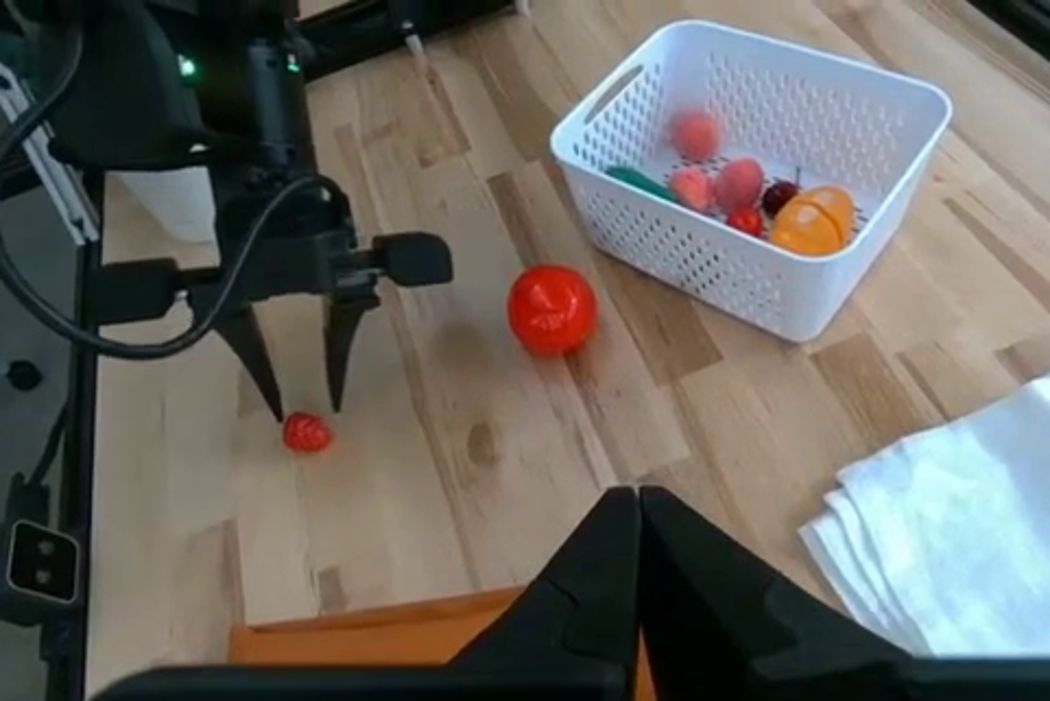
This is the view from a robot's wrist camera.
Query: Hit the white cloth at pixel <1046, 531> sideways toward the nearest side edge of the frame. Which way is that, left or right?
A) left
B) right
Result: B
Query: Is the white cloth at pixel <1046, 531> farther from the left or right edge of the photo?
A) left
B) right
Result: A
